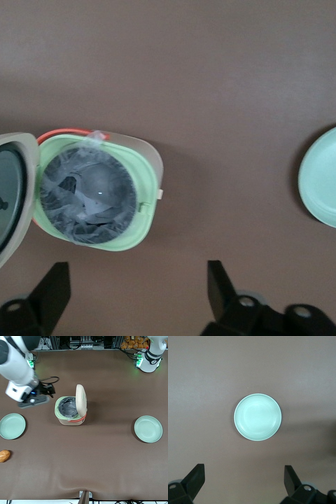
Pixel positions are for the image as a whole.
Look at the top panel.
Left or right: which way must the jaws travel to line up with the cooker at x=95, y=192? Left
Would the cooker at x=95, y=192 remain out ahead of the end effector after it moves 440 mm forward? No
